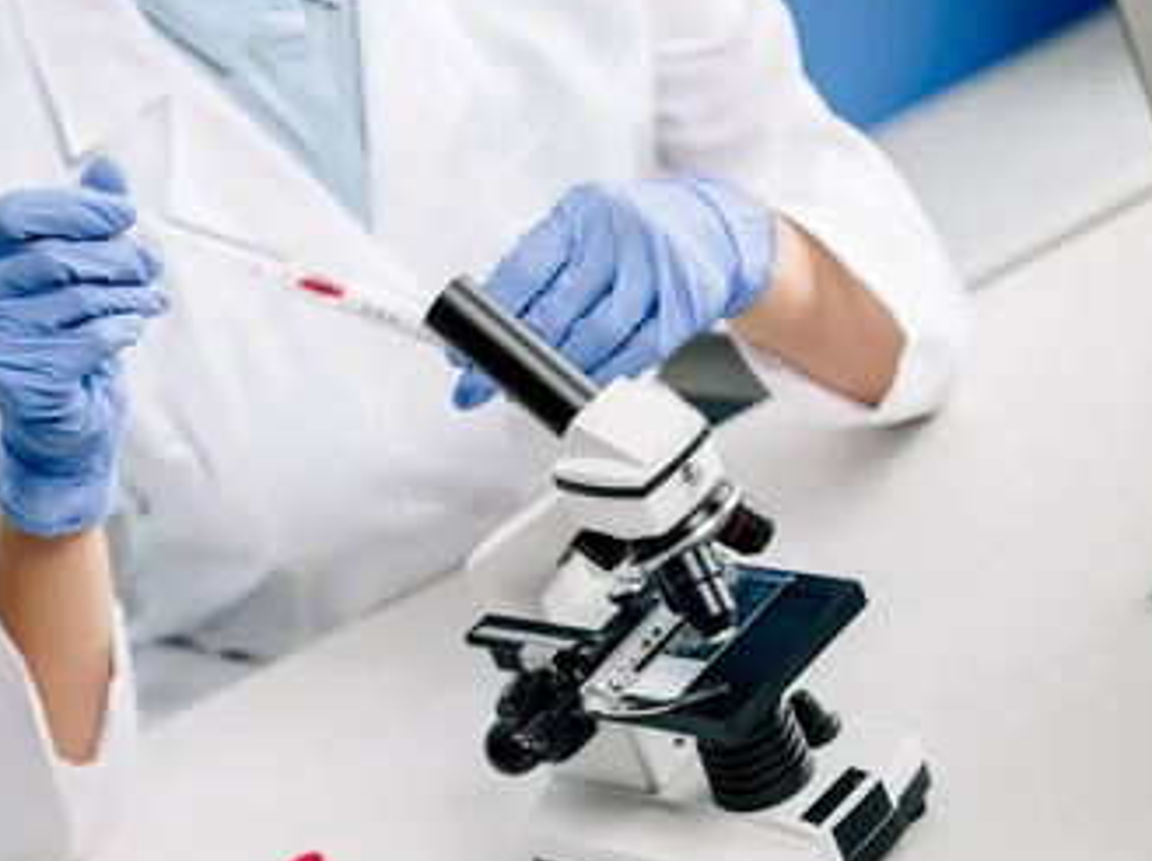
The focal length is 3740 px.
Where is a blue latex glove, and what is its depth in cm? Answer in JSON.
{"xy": [57, 341], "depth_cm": 168.7}
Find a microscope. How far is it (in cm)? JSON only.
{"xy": [667, 666], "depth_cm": 157.6}
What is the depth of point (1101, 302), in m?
1.951
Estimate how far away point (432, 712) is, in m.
1.815
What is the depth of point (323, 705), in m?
1.860
